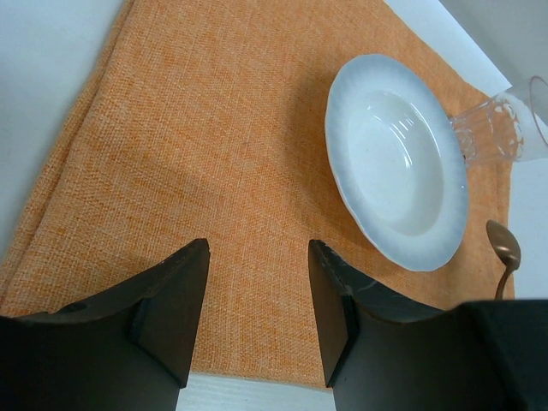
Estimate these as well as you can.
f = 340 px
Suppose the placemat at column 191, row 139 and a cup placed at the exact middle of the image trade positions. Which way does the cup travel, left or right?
left
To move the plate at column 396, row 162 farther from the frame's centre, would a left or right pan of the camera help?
left
